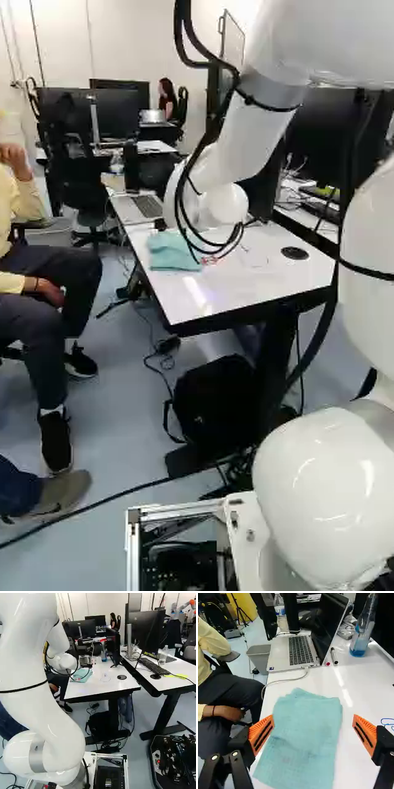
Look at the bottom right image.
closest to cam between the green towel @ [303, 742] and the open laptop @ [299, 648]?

the green towel

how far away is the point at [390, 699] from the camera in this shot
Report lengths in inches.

10.7 inches

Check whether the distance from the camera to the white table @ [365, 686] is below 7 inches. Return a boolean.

false

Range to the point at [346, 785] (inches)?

6.8 inches

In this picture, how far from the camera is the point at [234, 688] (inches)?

25.3 inches

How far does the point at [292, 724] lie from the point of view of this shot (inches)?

10.1 inches

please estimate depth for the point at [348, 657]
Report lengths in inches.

17.3 inches

